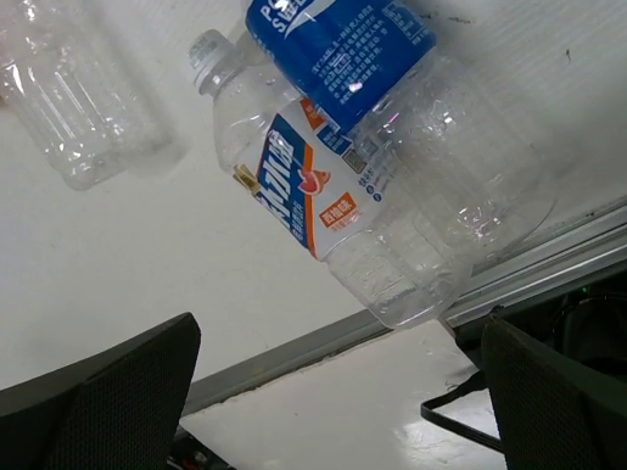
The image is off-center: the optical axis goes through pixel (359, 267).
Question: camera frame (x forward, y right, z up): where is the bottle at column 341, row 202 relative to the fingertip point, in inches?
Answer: 3.9, -0.1, 2.0

